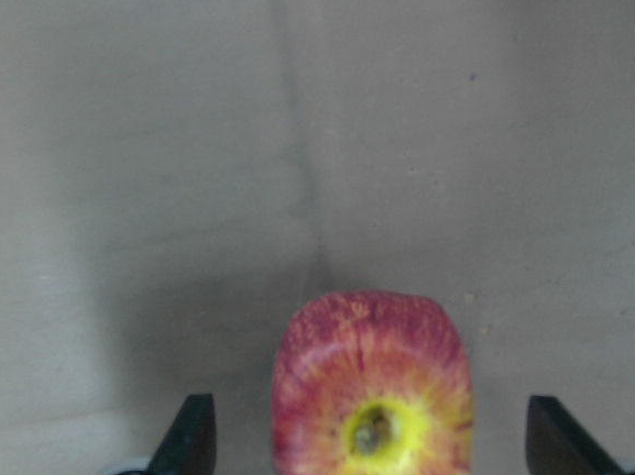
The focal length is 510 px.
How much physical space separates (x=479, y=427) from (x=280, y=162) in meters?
0.125

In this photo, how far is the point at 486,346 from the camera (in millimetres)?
189

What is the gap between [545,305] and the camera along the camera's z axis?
18.6cm

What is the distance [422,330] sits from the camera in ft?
0.447

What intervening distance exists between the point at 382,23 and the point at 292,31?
0.031 meters

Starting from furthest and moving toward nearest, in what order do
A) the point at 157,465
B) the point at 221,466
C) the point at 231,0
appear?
the point at 221,466 → the point at 231,0 → the point at 157,465

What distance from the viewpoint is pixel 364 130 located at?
18.0 centimetres

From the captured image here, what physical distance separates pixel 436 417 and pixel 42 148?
162 millimetres

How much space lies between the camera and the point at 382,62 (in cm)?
17.7

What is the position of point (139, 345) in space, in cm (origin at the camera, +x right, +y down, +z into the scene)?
(-6.8, 4.1, 19.4)

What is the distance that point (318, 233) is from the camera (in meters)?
0.186

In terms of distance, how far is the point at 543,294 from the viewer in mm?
186

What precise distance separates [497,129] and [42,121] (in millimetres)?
163

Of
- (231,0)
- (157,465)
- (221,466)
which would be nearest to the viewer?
(157,465)

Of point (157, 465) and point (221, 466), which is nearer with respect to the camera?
point (157, 465)

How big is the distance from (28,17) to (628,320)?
24.2 cm

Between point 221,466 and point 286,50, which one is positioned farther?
point 221,466

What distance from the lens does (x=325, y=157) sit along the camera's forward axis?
182 mm

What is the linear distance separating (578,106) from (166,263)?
157 millimetres

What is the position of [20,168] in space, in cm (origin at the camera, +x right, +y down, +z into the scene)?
(-10.9, -2.5, 18.7)

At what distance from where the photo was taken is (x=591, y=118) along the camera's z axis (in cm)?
17.7

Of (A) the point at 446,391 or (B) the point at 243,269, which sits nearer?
(A) the point at 446,391

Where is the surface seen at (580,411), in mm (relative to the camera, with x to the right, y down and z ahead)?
(99, 66, 191)
